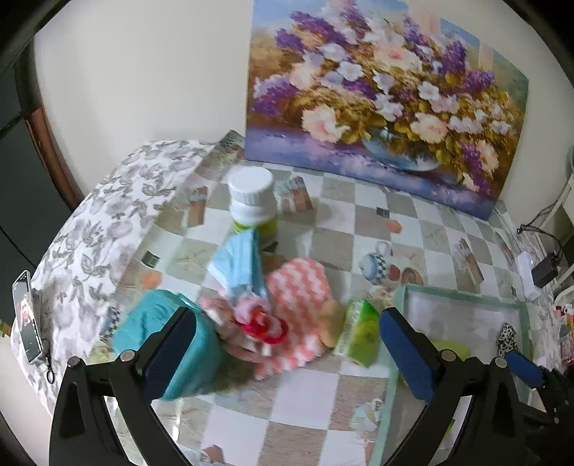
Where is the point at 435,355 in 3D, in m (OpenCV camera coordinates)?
(0.058, 0.042, 0.063)

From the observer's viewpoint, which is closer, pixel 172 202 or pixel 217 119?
pixel 172 202

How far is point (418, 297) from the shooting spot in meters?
0.26

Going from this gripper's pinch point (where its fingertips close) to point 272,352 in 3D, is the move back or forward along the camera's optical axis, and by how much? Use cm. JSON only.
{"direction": "forward", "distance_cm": 7.0}

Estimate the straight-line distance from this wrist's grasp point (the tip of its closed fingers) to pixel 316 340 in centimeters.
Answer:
9.7

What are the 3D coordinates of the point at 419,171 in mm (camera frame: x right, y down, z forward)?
(268, -151, 364)

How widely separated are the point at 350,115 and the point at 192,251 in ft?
1.16

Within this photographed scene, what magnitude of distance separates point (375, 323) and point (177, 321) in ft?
0.66

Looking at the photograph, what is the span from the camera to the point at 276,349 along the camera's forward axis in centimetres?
20.5

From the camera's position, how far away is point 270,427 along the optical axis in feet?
0.56

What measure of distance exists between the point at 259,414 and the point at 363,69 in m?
0.52

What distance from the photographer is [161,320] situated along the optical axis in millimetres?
150

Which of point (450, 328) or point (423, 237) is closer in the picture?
point (450, 328)

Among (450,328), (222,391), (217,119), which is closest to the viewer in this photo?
(222,391)

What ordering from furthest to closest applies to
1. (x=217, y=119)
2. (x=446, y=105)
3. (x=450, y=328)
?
(x=217, y=119), (x=446, y=105), (x=450, y=328)

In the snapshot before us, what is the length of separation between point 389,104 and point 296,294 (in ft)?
1.18

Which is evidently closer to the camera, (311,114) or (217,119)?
(311,114)

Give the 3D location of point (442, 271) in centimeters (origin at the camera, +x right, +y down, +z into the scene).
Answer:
(24.9, 4.1, 28.6)

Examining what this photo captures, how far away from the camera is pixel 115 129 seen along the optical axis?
1.713 feet

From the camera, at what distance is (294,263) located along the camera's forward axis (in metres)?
0.25

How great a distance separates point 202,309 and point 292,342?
99 millimetres

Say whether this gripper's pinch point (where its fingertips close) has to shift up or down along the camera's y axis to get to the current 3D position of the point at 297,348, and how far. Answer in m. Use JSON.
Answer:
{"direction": "down", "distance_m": 0.069}

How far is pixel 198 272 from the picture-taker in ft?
0.92

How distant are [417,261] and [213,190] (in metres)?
0.37

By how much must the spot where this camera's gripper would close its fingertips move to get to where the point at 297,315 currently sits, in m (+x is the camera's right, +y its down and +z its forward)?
(0.013, 0.039, 0.097)

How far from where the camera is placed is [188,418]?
16.8cm

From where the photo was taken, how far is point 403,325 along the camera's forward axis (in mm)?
86
